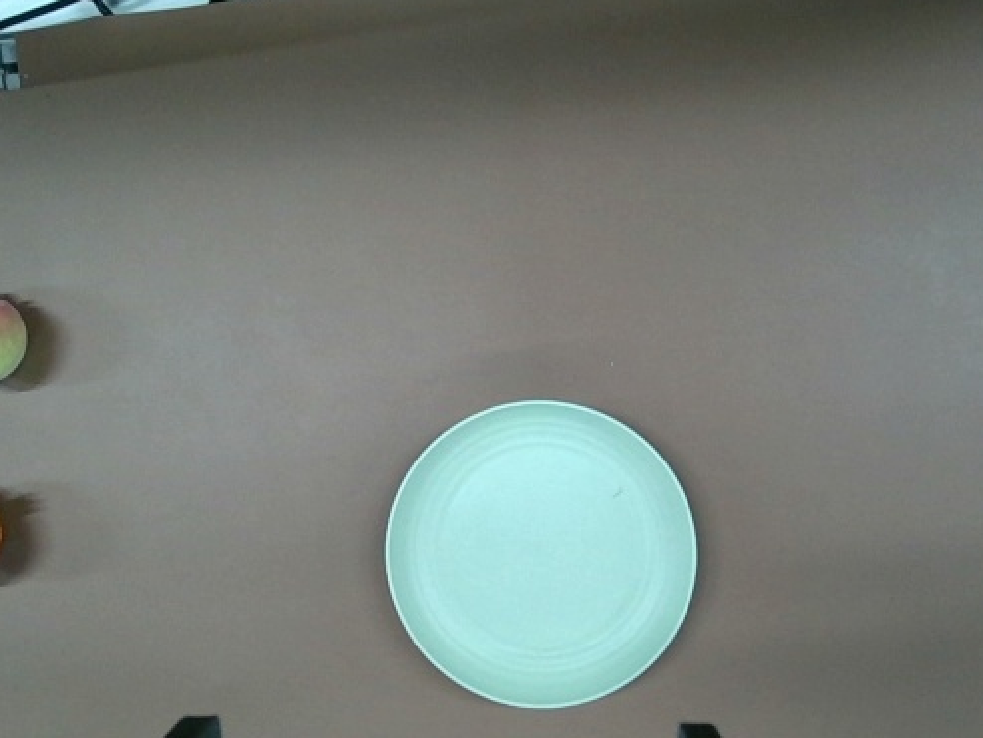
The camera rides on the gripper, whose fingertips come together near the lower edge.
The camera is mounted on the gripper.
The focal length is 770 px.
Euclidean distance, fingertips → the green plate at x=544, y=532? Measure in centimetres. Return JSON. Answer: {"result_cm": 41.6}
